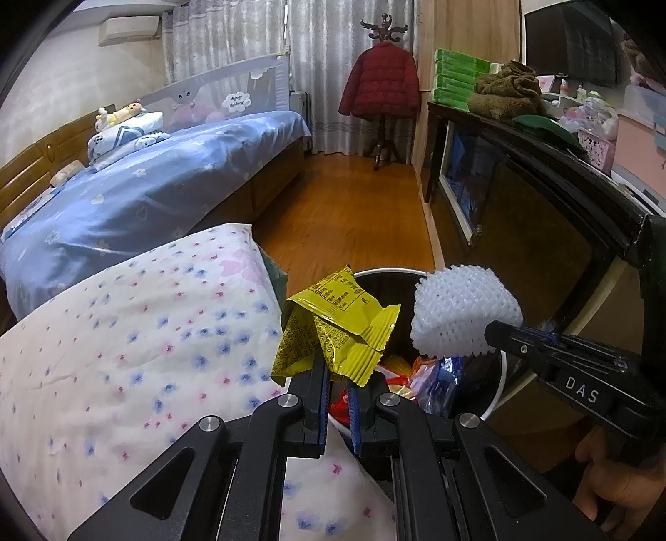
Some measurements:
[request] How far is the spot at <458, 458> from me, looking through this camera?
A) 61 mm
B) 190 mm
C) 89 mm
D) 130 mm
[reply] A
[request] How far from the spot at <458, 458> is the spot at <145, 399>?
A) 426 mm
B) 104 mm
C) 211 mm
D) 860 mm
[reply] C
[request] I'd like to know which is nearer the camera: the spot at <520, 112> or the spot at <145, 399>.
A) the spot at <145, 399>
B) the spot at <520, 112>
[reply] A
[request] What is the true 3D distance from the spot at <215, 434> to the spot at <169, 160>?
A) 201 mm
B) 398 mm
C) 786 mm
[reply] C
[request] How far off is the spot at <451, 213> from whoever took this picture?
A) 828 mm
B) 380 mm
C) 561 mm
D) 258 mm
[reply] A
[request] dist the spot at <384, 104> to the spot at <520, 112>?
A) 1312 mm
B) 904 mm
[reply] A
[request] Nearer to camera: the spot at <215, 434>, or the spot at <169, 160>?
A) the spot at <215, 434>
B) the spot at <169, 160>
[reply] A
